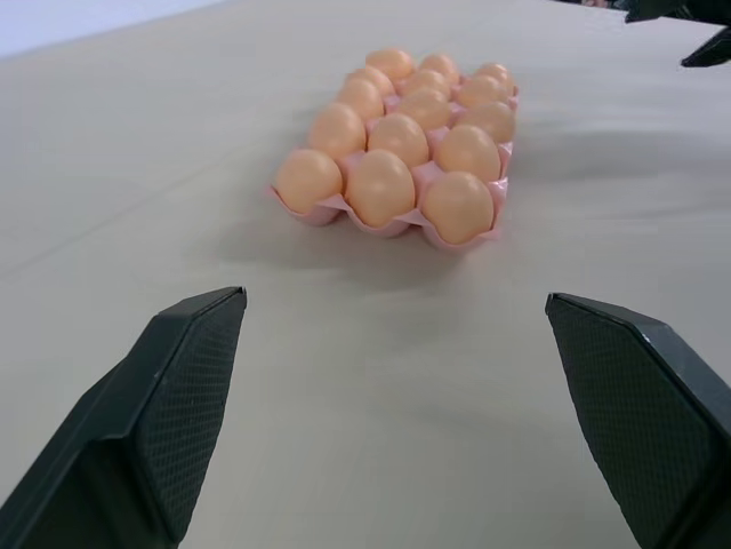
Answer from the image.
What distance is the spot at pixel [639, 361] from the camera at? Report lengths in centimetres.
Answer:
around 7.0 cm
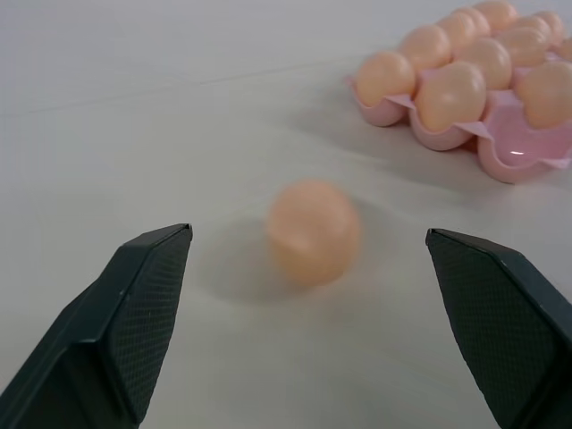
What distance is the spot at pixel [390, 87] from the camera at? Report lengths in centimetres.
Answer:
around 20.2 cm
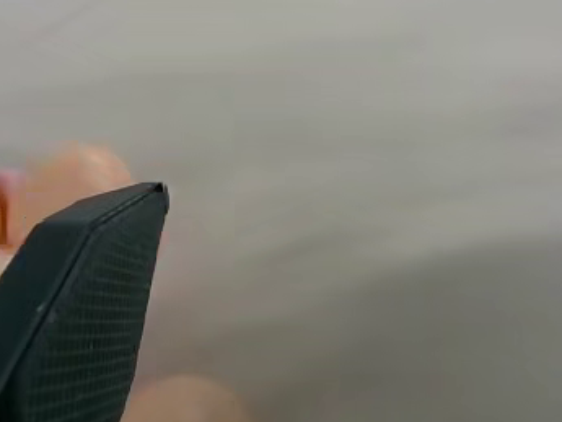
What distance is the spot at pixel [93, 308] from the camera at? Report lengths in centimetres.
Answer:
around 7.5 cm
